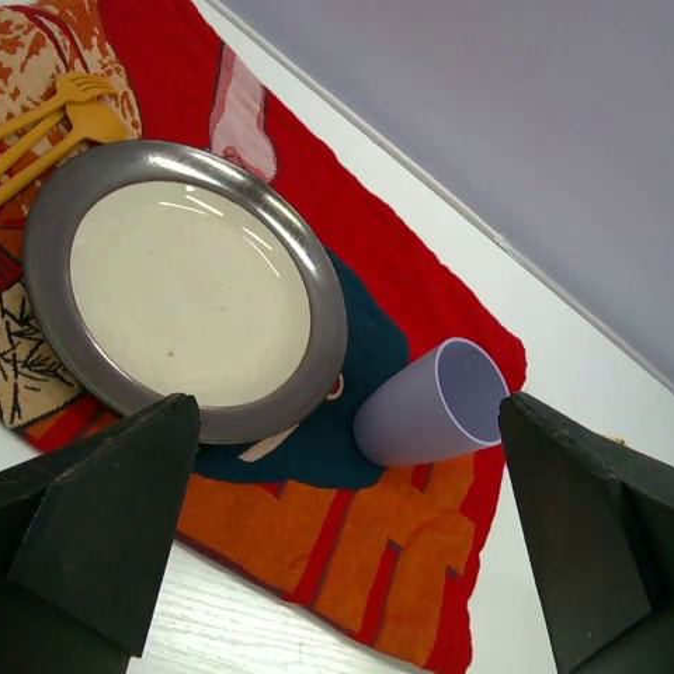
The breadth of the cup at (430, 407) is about 70 mm.
